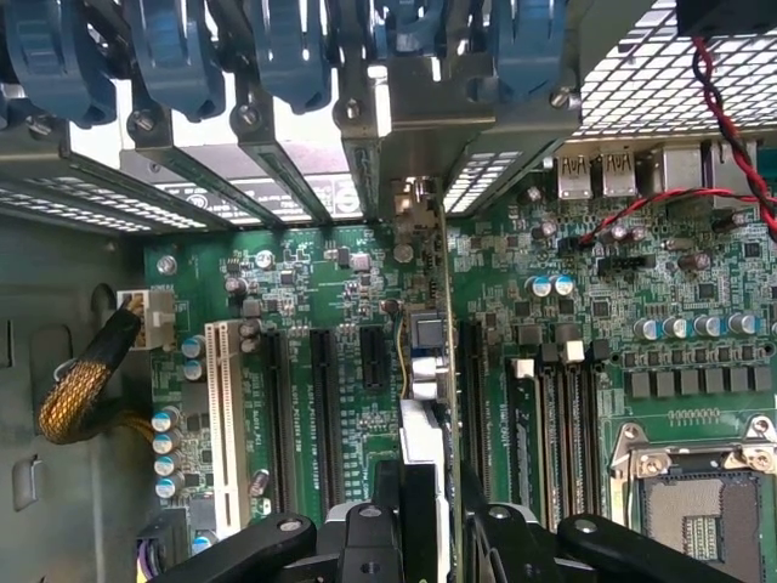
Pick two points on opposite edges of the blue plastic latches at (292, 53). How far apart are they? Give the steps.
Real size ≈ 1.1 cm
Endpoints: (258, 59), (324, 48)
Apparent size = √((324 − 258)² + (59 − 48)²) = 67 px
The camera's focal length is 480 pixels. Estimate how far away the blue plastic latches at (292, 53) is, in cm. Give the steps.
Distance from the camera = focal length × real size ÷ apparent size = 480 × 1.1 ÷ 67 = 7.9 cm
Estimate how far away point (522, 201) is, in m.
0.204
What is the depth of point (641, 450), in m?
0.202
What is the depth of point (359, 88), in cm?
9.2
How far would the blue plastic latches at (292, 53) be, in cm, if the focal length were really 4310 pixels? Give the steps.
Distance from the camera = focal length × real size ÷ apparent size = 4310 × 1.1 ÷ 67 = 70.8 cm
